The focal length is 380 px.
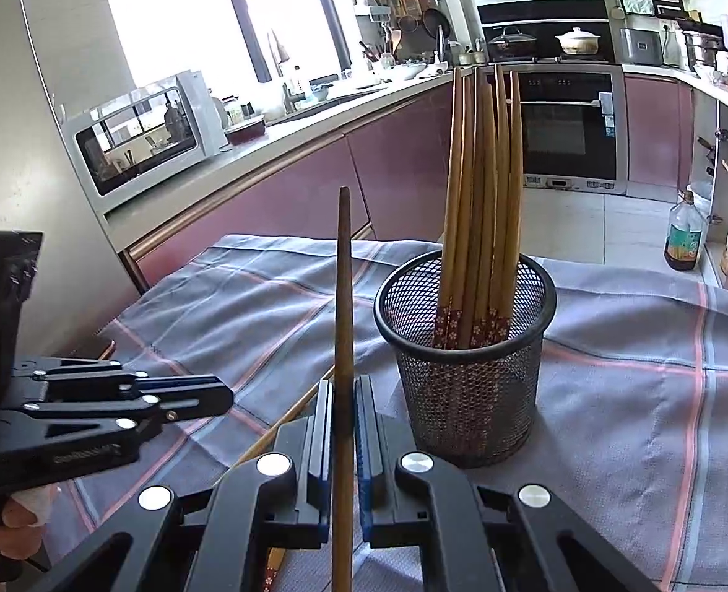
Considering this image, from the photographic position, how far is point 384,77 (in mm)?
1809

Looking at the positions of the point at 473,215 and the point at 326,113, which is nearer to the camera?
the point at 473,215

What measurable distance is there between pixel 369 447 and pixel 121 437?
0.111m

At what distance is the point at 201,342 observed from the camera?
358mm

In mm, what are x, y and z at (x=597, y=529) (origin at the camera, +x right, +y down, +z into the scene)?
(123, 119, 141)

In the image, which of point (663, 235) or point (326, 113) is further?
point (663, 235)

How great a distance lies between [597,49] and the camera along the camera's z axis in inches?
61.14

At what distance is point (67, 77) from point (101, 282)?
876 millimetres

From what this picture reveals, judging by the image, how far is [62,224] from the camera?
0.414 m

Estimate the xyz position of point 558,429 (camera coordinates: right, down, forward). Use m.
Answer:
(0.120, 0.081, 0.201)

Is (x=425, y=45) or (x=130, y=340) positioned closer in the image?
(x=130, y=340)

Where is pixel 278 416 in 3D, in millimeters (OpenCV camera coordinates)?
(-62, 88, 264)

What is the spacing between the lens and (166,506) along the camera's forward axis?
5.9 centimetres

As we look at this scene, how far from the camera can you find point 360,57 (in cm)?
198.6

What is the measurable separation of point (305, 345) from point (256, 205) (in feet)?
1.966

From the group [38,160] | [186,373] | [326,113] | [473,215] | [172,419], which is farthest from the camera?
[326,113]

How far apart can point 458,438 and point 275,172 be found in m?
0.811

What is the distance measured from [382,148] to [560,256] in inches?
37.03

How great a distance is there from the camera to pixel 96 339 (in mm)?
411

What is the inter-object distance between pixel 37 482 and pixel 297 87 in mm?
1711

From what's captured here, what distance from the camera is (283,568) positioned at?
0.167m

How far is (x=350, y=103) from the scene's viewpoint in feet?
3.860

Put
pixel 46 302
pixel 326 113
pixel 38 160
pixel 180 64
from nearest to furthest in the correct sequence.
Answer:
pixel 38 160 < pixel 46 302 < pixel 326 113 < pixel 180 64
